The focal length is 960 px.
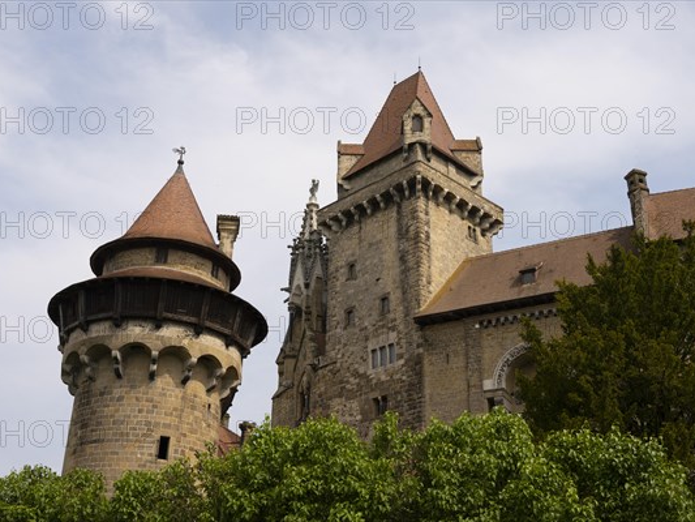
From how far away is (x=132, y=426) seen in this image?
1167 inches

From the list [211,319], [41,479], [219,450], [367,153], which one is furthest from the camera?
[367,153]

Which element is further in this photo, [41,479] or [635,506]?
[41,479]

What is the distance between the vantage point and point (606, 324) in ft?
79.0

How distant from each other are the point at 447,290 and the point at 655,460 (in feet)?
70.1

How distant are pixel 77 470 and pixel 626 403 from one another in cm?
1392

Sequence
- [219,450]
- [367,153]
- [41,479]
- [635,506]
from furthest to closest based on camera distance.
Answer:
1. [367,153]
2. [219,450]
3. [41,479]
4. [635,506]

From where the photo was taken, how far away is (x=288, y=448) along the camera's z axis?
20.6m

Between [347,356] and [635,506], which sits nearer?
[635,506]

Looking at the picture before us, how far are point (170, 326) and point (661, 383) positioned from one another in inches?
618

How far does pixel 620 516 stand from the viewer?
1877 cm

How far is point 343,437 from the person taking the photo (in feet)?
69.1

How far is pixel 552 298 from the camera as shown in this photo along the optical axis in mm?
35780

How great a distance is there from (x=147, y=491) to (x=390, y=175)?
2331cm

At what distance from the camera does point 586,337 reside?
23154 millimetres

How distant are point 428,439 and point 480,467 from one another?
5.90 feet

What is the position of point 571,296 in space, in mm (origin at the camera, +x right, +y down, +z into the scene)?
(5912, 945, 25106)

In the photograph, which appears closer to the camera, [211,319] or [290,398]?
[211,319]

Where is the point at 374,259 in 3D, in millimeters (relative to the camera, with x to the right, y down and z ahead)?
(1212, -87, 42267)

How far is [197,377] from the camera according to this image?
1237 inches

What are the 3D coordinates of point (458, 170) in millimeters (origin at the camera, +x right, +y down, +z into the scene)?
(5203, -4255, 44793)

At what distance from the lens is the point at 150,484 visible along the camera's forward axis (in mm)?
22363

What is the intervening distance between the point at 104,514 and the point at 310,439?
5620 mm
